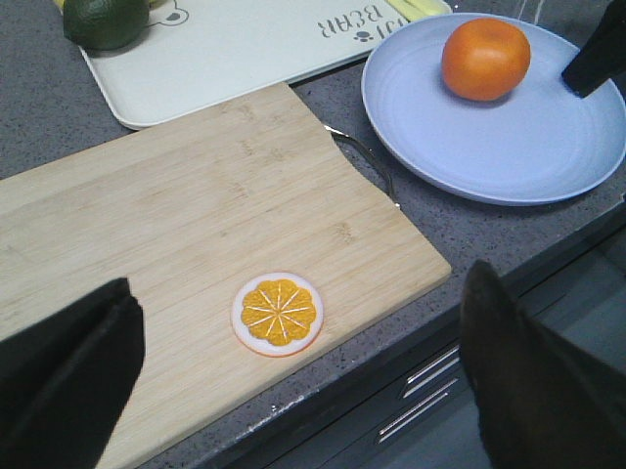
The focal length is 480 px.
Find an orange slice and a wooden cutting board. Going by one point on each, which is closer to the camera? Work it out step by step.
Orange slice: pixel (277, 318), depth ≈ 30.3 cm
Wooden cutting board: pixel (231, 192), depth ≈ 36.7 cm
Depths: 30.3 < 36.7
Closer to the camera: orange slice
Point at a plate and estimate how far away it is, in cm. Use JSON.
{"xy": [538, 146], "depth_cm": 42.3}
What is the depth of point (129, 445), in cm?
26.1
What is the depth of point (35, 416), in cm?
6.8
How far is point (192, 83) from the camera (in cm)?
46.6
